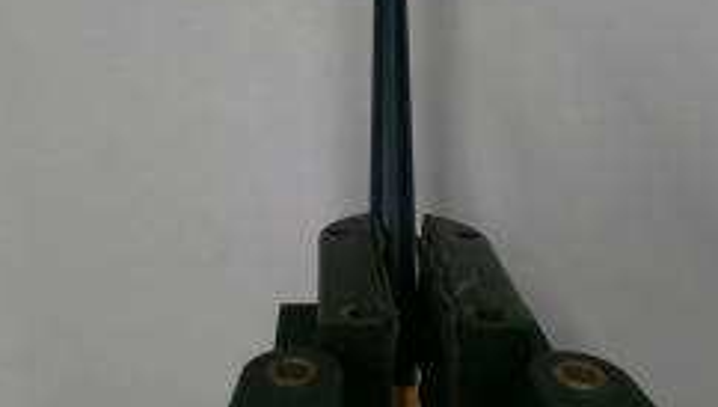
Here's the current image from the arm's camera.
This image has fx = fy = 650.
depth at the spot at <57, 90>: 15.3 cm
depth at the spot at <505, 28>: 14.6 cm
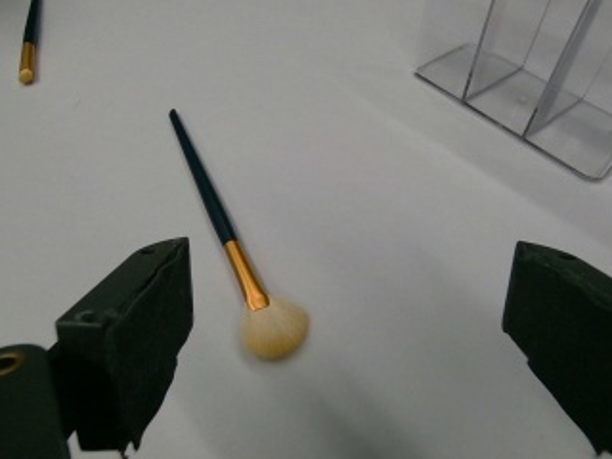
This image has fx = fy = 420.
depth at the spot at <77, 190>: 21.8 cm
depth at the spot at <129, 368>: 6.7 cm
